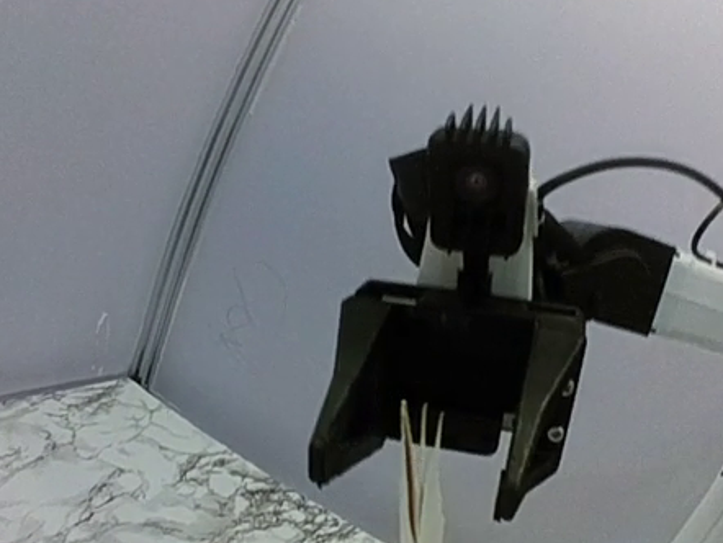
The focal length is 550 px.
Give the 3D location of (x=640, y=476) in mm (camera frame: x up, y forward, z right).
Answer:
(-248, 580, 338)

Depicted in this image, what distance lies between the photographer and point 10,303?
595 millimetres

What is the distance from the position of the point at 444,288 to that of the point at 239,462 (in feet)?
1.848

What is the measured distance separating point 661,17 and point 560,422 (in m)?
0.625

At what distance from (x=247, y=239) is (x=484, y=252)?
2.104 ft

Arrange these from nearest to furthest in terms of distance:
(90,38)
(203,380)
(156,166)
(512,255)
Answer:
(512,255) → (90,38) → (156,166) → (203,380)

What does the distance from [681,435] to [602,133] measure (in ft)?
1.256

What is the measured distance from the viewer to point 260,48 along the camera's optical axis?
0.798 m

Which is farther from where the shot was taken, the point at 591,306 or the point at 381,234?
the point at 381,234

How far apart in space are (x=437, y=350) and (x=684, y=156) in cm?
52.9

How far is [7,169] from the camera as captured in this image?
1.743 ft

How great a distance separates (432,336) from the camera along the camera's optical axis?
0.736 feet

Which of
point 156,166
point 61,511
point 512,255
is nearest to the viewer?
point 512,255

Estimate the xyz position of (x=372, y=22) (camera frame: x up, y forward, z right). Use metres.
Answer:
(0.360, 0.747, 0.009)

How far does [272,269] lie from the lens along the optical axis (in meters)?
0.793

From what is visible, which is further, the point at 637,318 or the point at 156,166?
the point at 156,166

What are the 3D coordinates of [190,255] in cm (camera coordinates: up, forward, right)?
(2.7, 85.1, -27.1)

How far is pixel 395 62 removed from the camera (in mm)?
730

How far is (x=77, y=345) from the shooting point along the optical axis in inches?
28.64

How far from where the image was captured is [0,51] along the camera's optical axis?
46.5 centimetres

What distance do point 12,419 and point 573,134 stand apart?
76.8 cm

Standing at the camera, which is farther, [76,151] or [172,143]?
[172,143]

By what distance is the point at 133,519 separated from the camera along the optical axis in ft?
1.650
